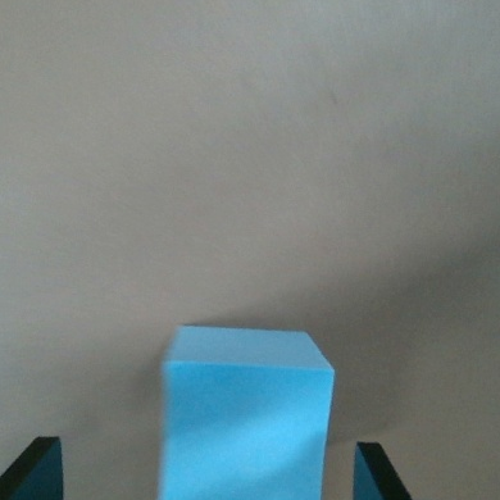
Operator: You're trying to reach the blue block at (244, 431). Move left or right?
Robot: right
